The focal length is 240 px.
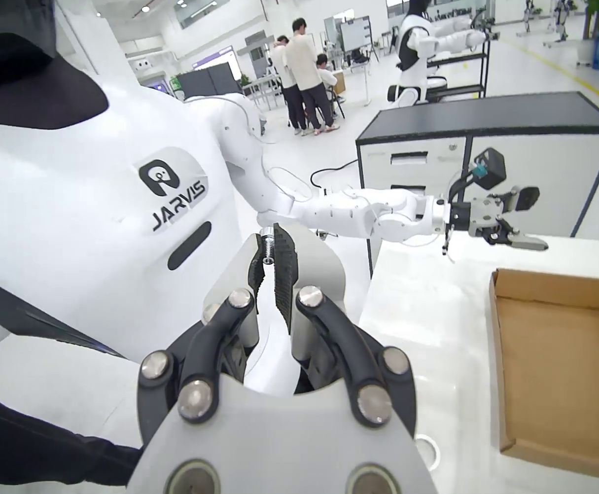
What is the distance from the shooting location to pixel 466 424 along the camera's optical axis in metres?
0.368

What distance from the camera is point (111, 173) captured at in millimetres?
186

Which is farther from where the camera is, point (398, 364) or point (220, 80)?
point (220, 80)

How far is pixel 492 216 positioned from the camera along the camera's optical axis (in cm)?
40.7

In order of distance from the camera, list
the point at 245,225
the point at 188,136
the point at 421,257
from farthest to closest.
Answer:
the point at 245,225
the point at 421,257
the point at 188,136

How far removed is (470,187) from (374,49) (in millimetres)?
5192

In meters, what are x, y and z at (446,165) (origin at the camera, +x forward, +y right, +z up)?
(0.770, 0.480, 0.264)

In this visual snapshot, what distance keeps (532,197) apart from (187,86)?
402.3 centimetres

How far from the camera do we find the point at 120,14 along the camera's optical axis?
4000 mm

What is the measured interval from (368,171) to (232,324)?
92.6 cm

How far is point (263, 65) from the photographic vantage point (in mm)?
4742

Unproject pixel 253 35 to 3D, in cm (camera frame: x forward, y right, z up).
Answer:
(468.4, -99.3, 445.9)

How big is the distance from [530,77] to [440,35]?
7.606ft

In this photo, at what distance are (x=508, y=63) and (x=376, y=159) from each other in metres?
4.487

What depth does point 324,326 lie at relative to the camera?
3.15 inches

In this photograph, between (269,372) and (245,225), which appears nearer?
(269,372)

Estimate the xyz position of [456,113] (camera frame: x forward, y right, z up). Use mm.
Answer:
(789, 538, 456)

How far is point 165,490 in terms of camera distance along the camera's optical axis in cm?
4.2

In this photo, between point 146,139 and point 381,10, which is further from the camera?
point 381,10

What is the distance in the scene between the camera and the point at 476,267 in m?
0.569

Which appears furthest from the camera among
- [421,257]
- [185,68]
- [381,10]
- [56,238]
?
[185,68]

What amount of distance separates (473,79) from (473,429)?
3.774 m

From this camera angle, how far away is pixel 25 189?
0.511 feet
